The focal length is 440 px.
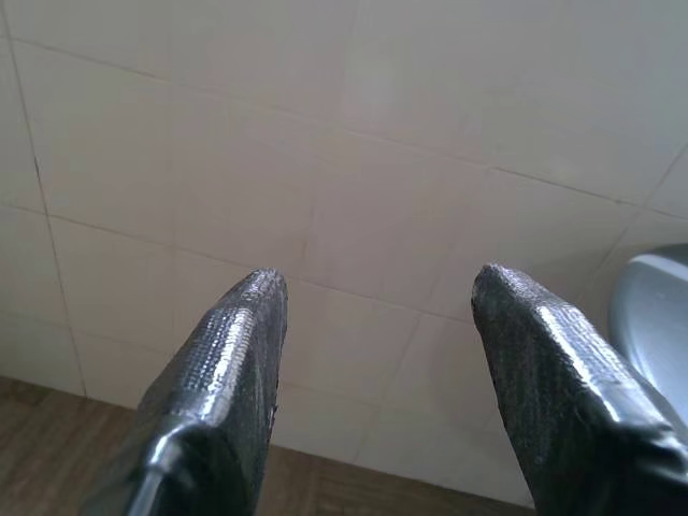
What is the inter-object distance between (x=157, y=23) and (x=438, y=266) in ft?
1.456

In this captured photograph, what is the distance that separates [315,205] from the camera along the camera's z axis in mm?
567

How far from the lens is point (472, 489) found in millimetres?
922

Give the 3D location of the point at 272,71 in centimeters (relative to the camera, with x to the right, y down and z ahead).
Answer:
(-7.9, -19.9, 47.6)

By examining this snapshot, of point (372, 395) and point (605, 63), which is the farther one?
point (372, 395)

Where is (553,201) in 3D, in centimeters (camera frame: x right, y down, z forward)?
(25.4, -6.2, 52.9)

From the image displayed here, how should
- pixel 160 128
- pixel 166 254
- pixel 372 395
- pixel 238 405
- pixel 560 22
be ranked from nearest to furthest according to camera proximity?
pixel 238 405, pixel 560 22, pixel 160 128, pixel 166 254, pixel 372 395

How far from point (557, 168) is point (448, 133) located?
0.135m

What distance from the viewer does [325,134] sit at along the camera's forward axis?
51.1cm

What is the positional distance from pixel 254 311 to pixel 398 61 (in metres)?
0.440

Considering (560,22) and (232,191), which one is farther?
(232,191)

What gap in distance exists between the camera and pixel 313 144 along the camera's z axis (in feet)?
1.704

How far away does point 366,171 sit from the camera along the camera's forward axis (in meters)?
0.532

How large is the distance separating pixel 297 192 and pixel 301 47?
173 mm

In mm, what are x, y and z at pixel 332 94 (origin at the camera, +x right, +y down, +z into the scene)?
(-13, -176, 482)

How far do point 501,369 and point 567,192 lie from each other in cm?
50.5

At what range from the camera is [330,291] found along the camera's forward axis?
0.649 metres

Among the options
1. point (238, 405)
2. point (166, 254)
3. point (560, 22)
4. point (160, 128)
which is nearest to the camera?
point (238, 405)

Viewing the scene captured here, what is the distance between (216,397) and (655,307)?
0.443 meters

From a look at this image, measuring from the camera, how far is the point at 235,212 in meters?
0.589

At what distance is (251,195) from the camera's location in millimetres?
570

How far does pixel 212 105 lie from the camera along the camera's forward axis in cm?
50.7

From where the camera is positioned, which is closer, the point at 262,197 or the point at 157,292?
the point at 262,197
